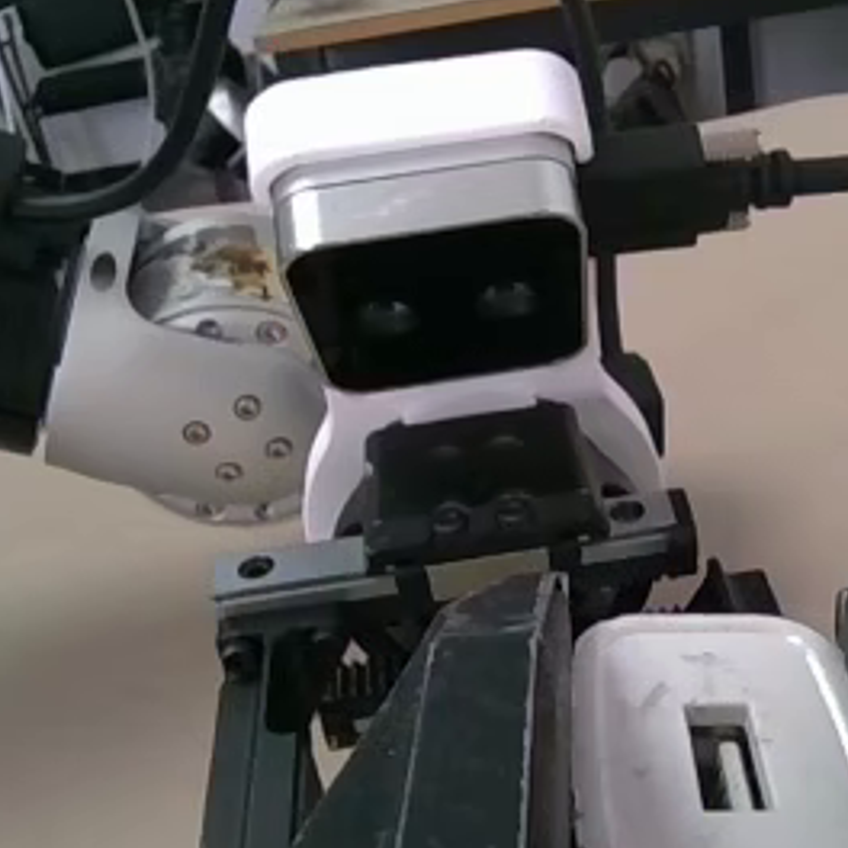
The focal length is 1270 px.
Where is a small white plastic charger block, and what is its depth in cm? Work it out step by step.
Pixel: (415, 107)
Opposite edges: (248, 138), (580, 101)
Size in the image = √((580 − 248)² + (138 − 101)²) = 334 px
Actual size ≈ 4.6 cm
Depth = focal length × actual size / size in the image = 1270 × 4.6 / 334 = 17.5 cm
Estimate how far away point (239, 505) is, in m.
0.272
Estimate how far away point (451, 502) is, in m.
0.195
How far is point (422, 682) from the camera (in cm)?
7.9
